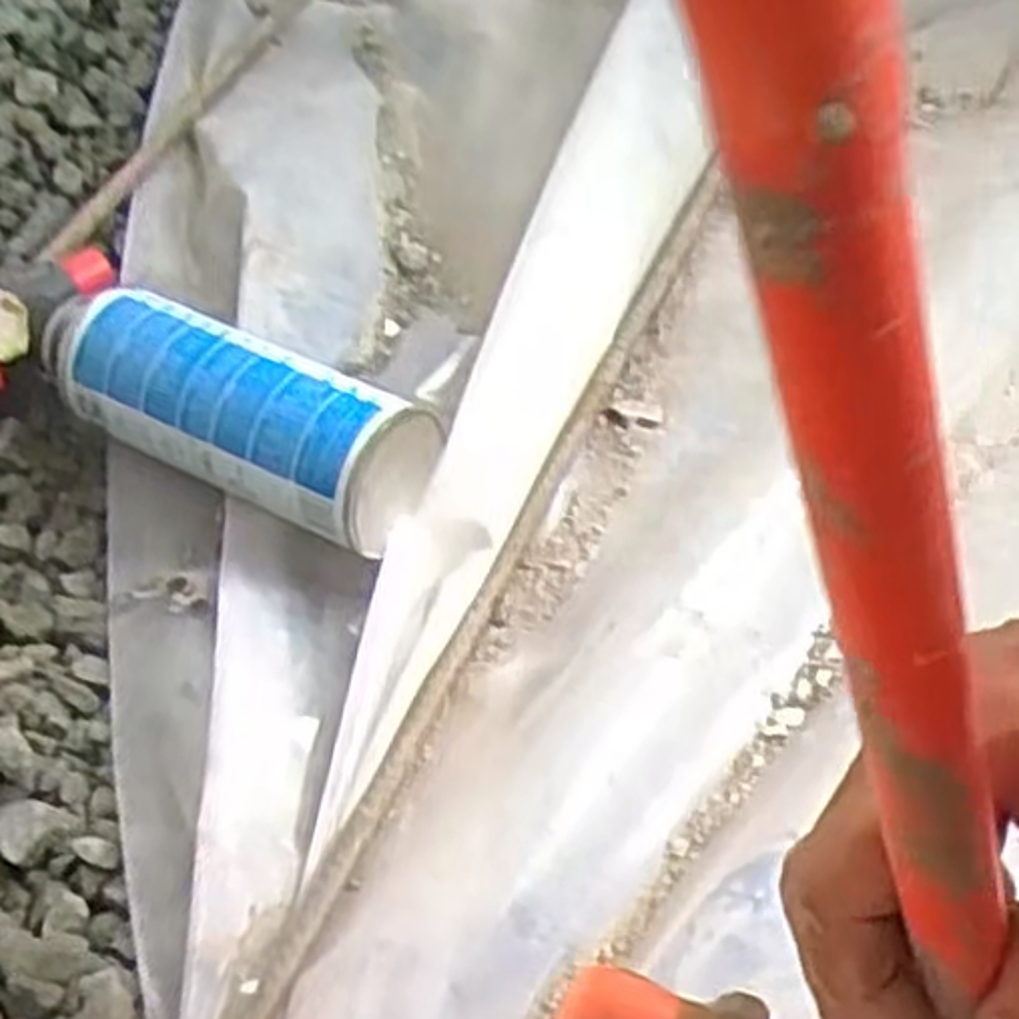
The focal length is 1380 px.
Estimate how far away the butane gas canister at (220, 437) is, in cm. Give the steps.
Endpoints: (46, 323), (420, 497)
Actual size ~ 17.8 cm
Apparent size = sqrt((420 - 46)**2 + (497 - 323)**2) = 412 px
Depth = focal length * actual size / apparent size = 1380 * 17.8 / 412 = 59.6 cm
